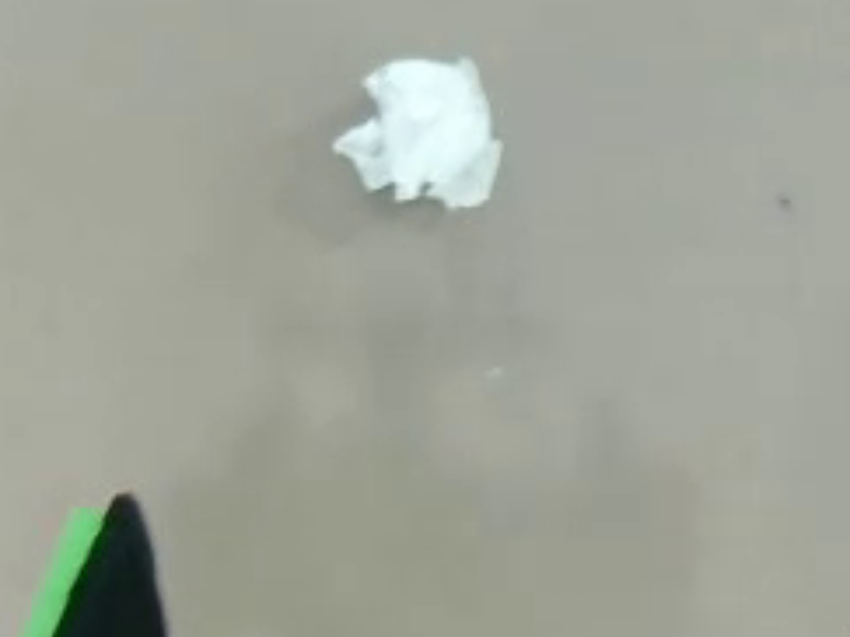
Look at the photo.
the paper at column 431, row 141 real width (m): 0.047
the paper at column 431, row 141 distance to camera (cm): 37.6
